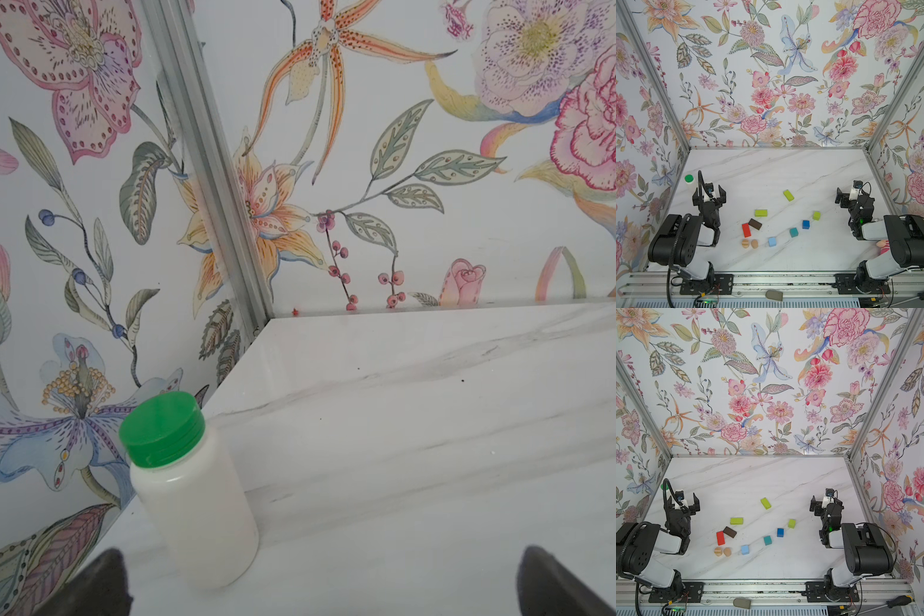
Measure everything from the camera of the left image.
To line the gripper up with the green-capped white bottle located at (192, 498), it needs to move 65 mm left.
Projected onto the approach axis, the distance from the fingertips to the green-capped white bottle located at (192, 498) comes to 89 mm.
